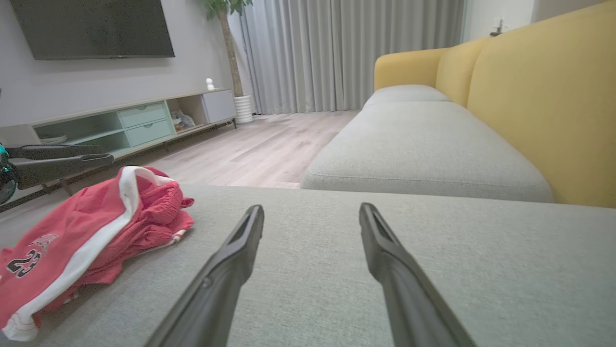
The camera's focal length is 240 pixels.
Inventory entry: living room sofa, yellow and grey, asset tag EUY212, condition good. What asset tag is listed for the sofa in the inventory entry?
The sofa's asset tag is EUY212.

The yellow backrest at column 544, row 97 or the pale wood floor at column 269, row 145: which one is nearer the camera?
the yellow backrest

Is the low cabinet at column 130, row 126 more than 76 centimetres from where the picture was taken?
yes

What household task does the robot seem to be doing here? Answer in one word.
Tidying

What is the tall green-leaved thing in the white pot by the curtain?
A potted plant

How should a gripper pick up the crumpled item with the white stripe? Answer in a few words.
Pinch a fold and lift gently

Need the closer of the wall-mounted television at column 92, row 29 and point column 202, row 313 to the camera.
point column 202, row 313

